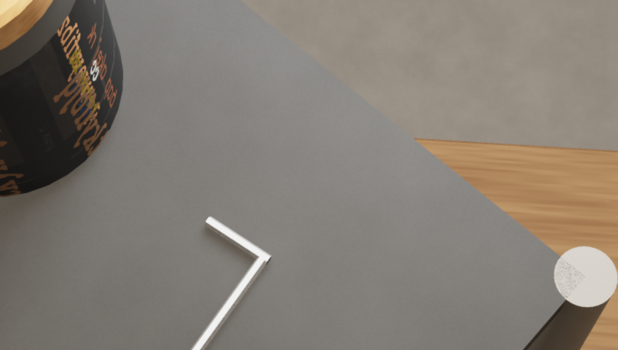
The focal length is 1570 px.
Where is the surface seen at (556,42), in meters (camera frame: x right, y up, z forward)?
(0.320, 0.171, 2.030)

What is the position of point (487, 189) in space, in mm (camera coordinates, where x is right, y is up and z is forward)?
(115, -9, 1012)

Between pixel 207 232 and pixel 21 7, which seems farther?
pixel 207 232

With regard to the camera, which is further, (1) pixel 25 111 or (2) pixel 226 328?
(2) pixel 226 328

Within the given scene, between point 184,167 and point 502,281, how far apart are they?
111mm

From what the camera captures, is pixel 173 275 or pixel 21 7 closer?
pixel 21 7

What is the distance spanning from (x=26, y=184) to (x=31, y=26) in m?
0.089

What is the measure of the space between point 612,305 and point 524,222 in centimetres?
7.6

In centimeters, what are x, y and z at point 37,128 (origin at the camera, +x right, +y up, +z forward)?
(-8.2, 1.4, 47.3)

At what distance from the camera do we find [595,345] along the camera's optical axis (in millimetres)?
975

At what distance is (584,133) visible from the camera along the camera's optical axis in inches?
78.13

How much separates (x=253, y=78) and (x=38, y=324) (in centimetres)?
10.9

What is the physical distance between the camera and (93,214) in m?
0.516

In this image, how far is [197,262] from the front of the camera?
509mm

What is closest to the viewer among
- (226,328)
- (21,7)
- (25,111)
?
(21,7)

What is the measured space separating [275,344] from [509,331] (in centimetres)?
7.5

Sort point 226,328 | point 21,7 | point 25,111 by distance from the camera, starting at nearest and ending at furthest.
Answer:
point 21,7
point 25,111
point 226,328

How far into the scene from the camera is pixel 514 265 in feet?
1.664

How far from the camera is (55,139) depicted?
0.487m

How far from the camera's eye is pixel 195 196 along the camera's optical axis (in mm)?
517

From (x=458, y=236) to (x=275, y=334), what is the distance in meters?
0.068

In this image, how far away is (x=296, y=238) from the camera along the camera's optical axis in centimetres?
51.2

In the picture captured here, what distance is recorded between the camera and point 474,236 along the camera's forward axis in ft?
1.676
